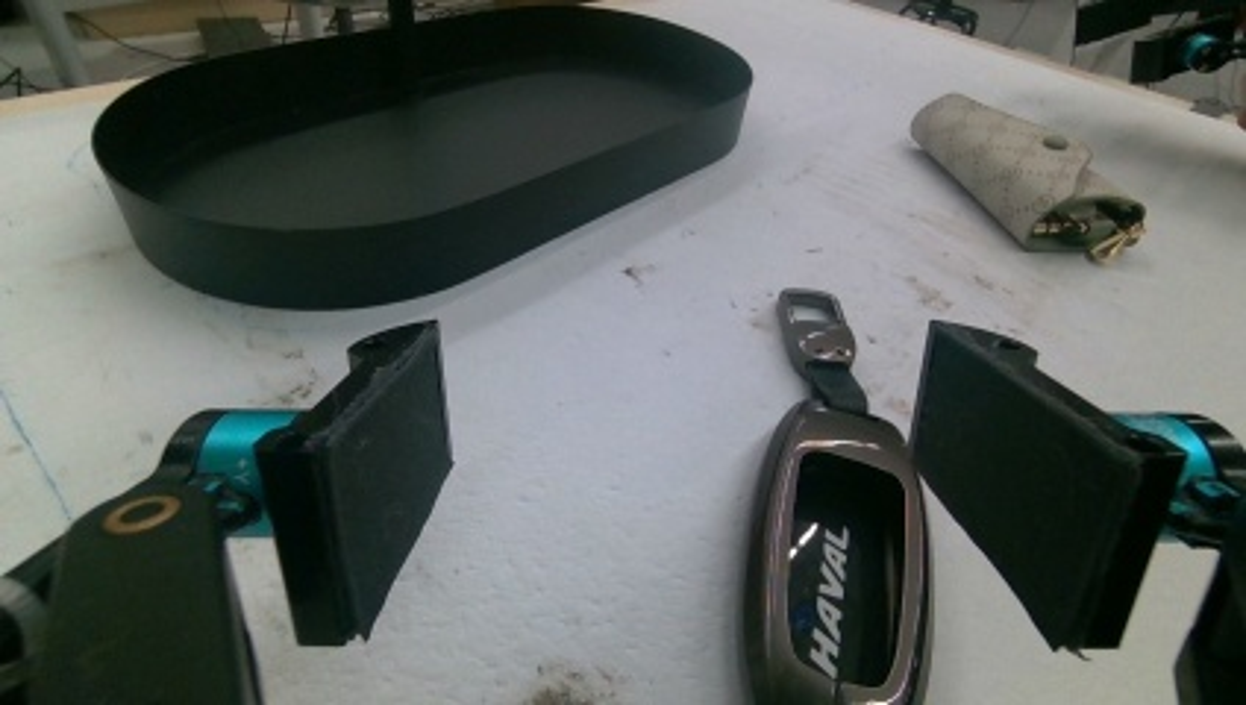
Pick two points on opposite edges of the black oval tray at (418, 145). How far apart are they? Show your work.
Actual span ≈ 24.6 cm
Edges: (120, 211), (743, 105)
Span in pixels = √((743 - 120)² + (211 - 105)²) = 632 px
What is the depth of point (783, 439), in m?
0.163
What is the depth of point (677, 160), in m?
0.282
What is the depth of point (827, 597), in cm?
13.3
